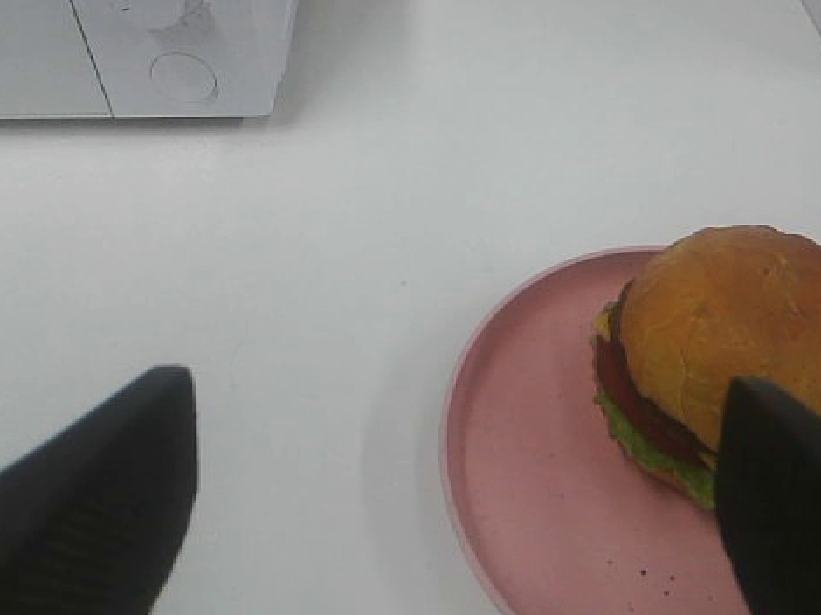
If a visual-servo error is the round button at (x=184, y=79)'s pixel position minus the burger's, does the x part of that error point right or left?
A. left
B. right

A

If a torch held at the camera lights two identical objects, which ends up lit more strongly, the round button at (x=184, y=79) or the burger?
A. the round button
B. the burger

B

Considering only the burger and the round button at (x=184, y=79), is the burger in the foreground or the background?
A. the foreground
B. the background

A

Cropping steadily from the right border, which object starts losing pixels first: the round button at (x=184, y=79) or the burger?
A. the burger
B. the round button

A

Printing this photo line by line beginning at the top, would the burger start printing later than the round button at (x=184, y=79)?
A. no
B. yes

B

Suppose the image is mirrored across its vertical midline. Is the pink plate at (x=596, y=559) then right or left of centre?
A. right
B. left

B

